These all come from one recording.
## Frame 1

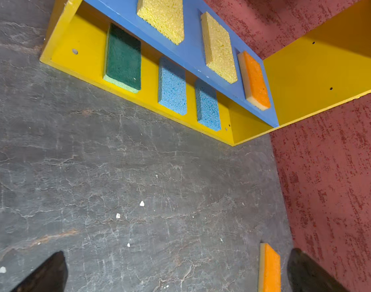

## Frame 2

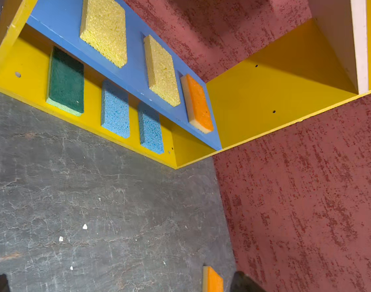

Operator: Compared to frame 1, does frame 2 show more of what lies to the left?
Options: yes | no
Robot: no
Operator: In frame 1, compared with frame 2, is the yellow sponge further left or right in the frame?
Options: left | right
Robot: right
